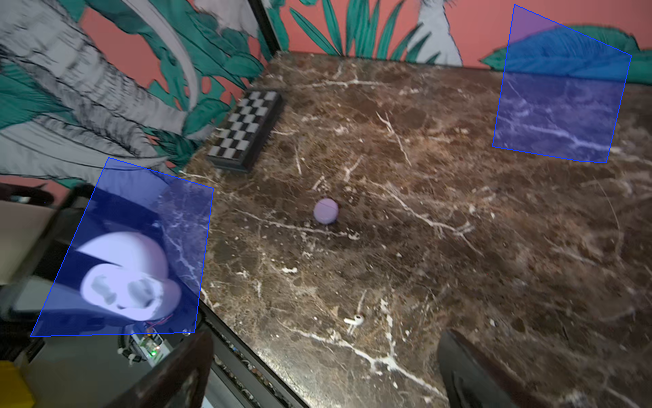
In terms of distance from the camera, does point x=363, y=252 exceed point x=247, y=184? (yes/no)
No.
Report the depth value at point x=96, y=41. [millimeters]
481 millimeters.
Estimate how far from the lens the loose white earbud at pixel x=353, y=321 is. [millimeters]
365 millimeters.
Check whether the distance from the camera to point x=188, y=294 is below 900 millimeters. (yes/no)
Yes.
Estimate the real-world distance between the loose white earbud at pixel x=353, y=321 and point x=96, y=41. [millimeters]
734 millimeters.
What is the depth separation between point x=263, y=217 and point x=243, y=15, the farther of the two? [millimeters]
204 millimeters.
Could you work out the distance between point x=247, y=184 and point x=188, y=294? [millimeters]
257 millimeters.
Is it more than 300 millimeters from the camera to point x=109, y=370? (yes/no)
Yes.
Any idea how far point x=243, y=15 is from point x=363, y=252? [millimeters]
777 millimeters.
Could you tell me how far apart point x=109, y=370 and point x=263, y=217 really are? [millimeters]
407 millimeters.
